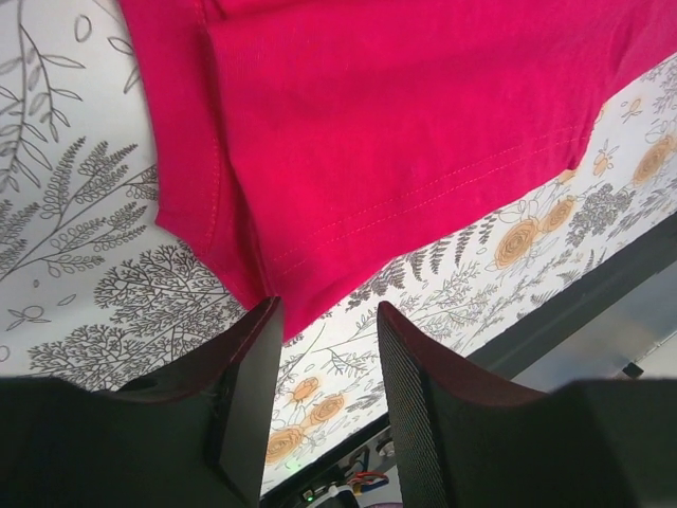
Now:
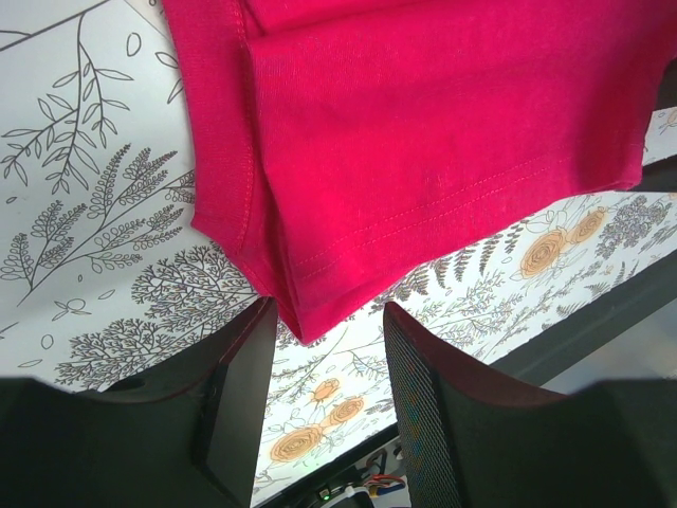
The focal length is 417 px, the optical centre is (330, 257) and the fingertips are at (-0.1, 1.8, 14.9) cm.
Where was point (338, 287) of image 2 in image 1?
[314, 283]
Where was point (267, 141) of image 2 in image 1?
[233, 132]
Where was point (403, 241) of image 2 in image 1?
[378, 235]
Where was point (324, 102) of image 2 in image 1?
[291, 90]
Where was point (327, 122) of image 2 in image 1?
[295, 112]
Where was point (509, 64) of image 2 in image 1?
[479, 50]
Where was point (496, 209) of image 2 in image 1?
[471, 199]
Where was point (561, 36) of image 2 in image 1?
[530, 22]
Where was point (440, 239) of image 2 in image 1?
[415, 232]
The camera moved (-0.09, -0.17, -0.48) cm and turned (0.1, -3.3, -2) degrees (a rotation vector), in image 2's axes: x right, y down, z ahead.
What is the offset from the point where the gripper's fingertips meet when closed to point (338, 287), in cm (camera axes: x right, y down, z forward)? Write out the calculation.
In image 1: (314, 283)
Lens distortion: small
Corrected for the turn = (314, 283) rotated by (-0.1, 3.3, 2) degrees = (337, 284)
Parallax in y = 284 - 287 = -3 px, too small to triangulate
Depth by eye: about 17.1 cm
Right of the camera = (x - centre x) * depth / focal length = (338 - 330) * 17.1 / 417 = 0.3 cm
Down from the camera = (y - centre y) * depth / focal length = (287 - 257) * 17.1 / 417 = 1.2 cm
From the fingertips = (right, down, depth) - fingertips = (0.3, 1.2, 17.1) - (-0.1, 1.8, 14.9) = (0.4, -0.6, 2.2) cm
If I closed now, would that point be between the fingertips? no
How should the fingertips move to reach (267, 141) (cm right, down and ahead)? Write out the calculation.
In image 1: (233, 132)
Lens distortion: small
Corrected for the turn = (233, 132) rotated by (-0.1, 3.3, 2) degrees = (262, 131)
Parallax in y = 131 - 141 = -10 px
Pixels from centre = 131 - 257 = -126 px
Depth = (focal length * move down - pixels from centre * move ahead) / parallax = (417 * (-0.17) - (-126) * (-0.48)) / (-10) = (-70.89 - 60.48) / (-10) = -131.37 / (-10) = 13.1 cm
Right of the camera = (x - centre x) * depth / focal length = (267 - 330) * 13.1 / 417 = -2.0 cm
Down from the camera = (y - centre y) * depth / focal length = (141 - 257) * 13.1 / 417 = -3.6 cm
From the fingertips = (right, down, depth) - fingertips = (-2.0, -3.6, 13.1) - (-0.1, 1.8, 14.9) = (-1.9, -5.4, -1.8) cm
If I closed now, would that point be between the fingertips? no
